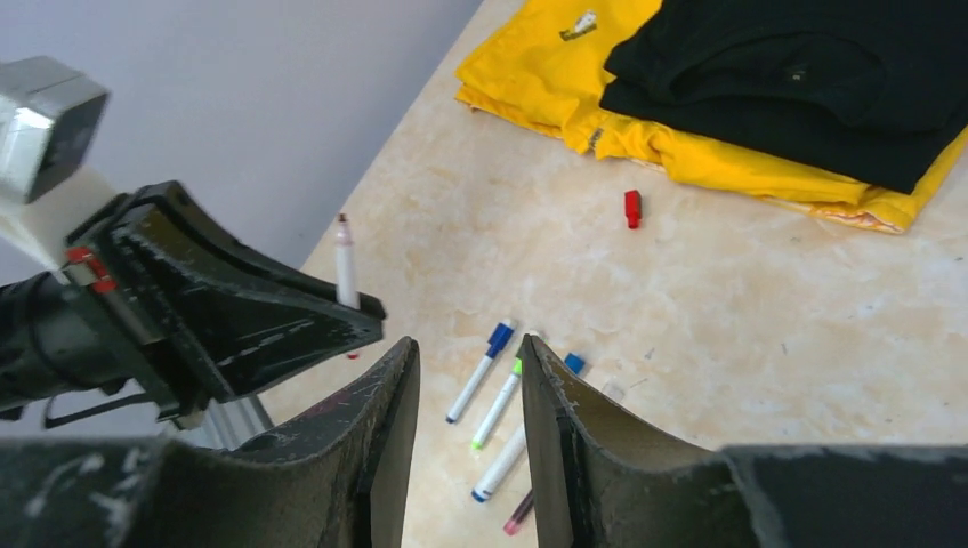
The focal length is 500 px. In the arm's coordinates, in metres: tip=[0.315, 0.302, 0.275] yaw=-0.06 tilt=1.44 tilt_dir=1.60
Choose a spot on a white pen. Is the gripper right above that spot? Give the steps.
White pen: pixel (347, 296)
Going straight down, the gripper lands at: (678, 474)
Offset right in the image ≈ -0.097 m
Offset up in the image ≈ 0.061 m
Image right, in the arm's axes = (cos(yaw), sin(yaw)) = (cos(-0.06), sin(-0.06)) = (0.998, -0.060)
Image up, in the arm's axes = (-sin(yaw), cos(yaw)) = (0.060, 0.998)
Move = offset right × image right + offset up × image up = -0.097 × (0.998, -0.060) + 0.061 × (0.060, 0.998) = (-0.093, 0.067) m
Goal = tip + move = (0.315, 0.302) + (-0.093, 0.067) = (0.222, 0.369) m
Length of the move = √((-0.093)² + 0.067²) = 0.115 m
Lined up (within 0.02 m)? 0.115 ≥ 0.02, so no
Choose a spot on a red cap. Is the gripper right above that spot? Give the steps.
Red cap: pixel (634, 199)
Going straight down, the gripper lands at: (678, 474)
Offset right in the image ≈ 0.011 m, after correcting for the viewing angle (in raw pixels, the point is left of the landing spot)
Offset up in the image ≈ 0.223 m
Image right, in the arm's axes = (cos(yaw), sin(yaw)) = (cos(-0.06), sin(-0.06)) = (0.998, -0.060)
Image up, in the arm's axes = (-sin(yaw), cos(yaw)) = (0.060, 0.998)
Move = offset right × image right + offset up × image up = 0.011 × (0.998, -0.060) + 0.223 × (0.060, 0.998) = (0.024, 0.222) m
Goal = tip + move = (0.315, 0.302) + (0.024, 0.222) = (0.339, 0.524) m
Length of the move = √(0.024² + 0.222²) = 0.223 m
Lined up (within 0.02 m)? 0.223 ≥ 0.02, so no
